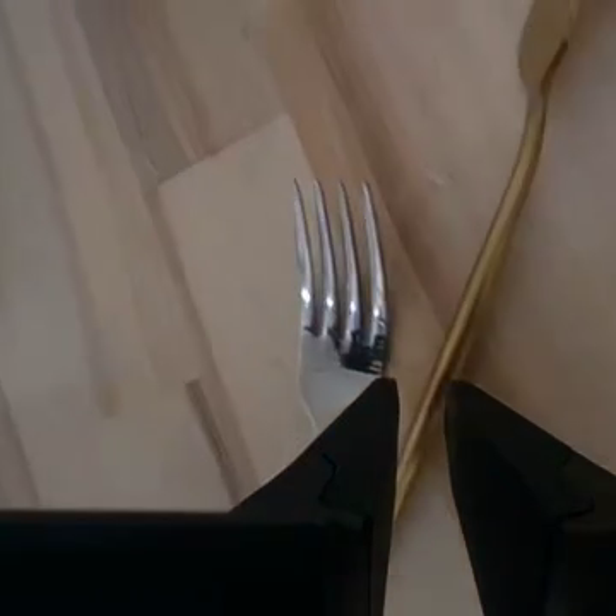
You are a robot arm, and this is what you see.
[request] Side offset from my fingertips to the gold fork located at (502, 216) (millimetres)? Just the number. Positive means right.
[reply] 16
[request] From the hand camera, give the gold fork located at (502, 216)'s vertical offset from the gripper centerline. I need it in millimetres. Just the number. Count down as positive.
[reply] -34
